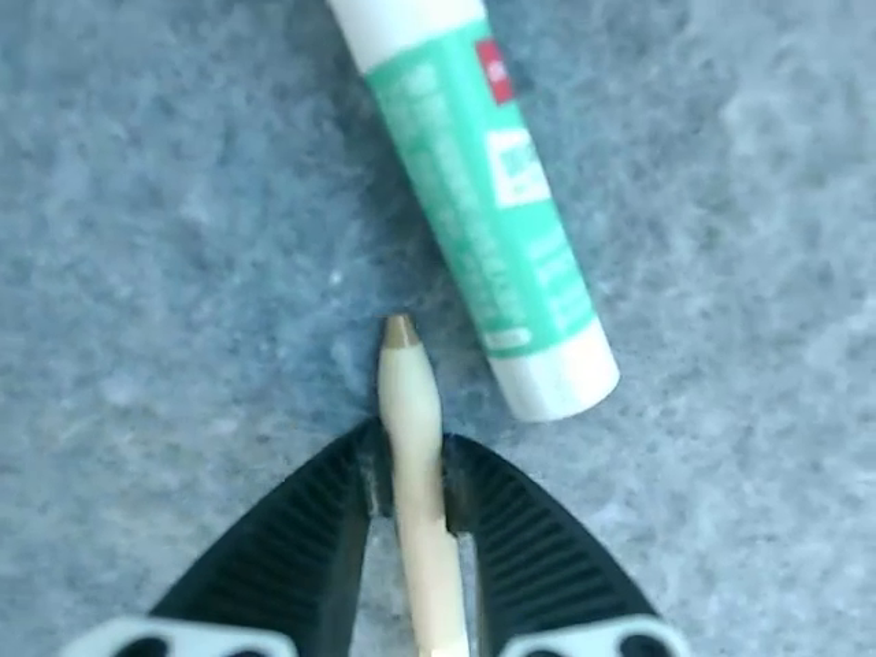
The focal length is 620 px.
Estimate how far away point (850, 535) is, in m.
0.131
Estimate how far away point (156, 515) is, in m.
0.119
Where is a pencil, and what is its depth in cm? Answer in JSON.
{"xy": [405, 370], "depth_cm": 10.9}
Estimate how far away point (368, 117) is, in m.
0.101
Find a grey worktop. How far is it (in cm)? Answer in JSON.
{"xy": [164, 204], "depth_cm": 10.3}
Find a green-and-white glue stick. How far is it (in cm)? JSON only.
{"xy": [472, 190], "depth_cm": 9.0}
